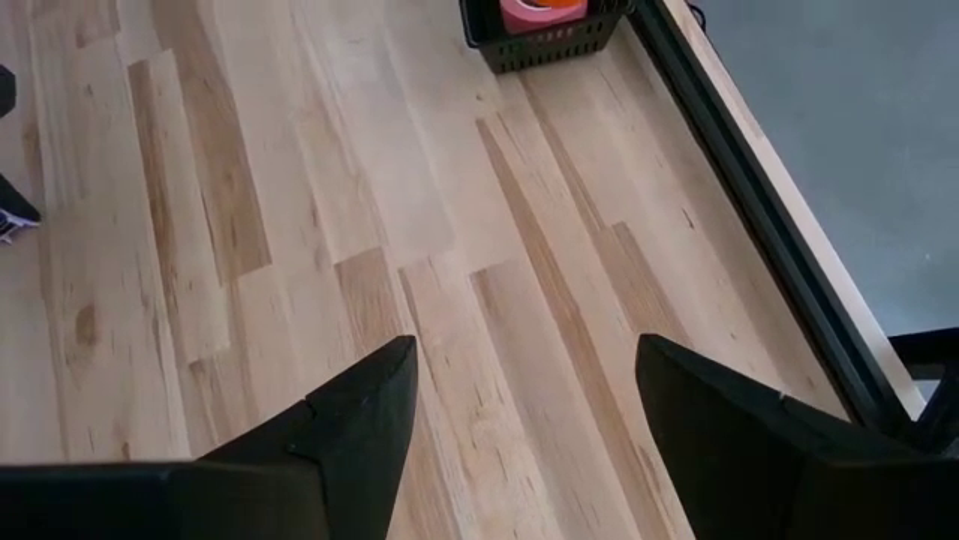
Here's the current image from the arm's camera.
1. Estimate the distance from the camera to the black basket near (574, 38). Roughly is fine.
34 centimetres, roughly.
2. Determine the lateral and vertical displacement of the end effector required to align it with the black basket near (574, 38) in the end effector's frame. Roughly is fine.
5 centimetres right and 9 centimetres up to line up with the black basket near (574, 38).
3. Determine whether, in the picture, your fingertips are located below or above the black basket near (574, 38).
The fingertips appear below the black basket near (574, 38) in the picture.
